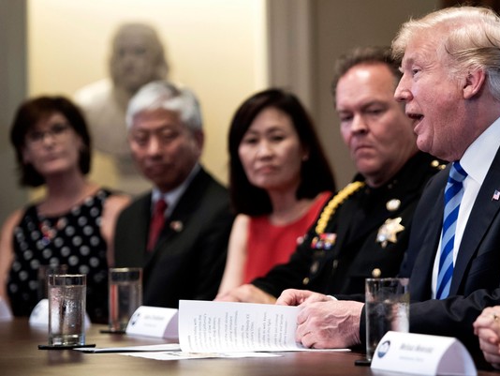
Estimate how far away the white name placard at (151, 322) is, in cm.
322.2
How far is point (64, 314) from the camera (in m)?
2.857
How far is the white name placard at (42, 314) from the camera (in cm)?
394.3
